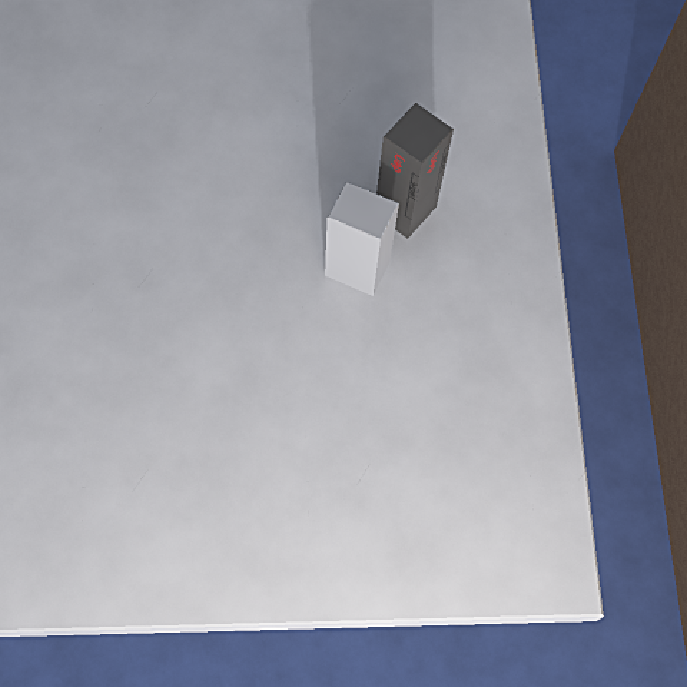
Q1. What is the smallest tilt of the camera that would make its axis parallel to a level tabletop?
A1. 68 degrees

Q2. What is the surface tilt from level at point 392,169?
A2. 90 degrees

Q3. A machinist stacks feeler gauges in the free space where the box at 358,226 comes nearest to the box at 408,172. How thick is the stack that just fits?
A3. 0.029 metres

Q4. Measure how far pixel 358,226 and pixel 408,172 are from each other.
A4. 0.068 metres

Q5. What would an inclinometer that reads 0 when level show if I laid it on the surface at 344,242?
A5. 90 degrees

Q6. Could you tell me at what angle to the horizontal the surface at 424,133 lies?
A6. 0 degrees

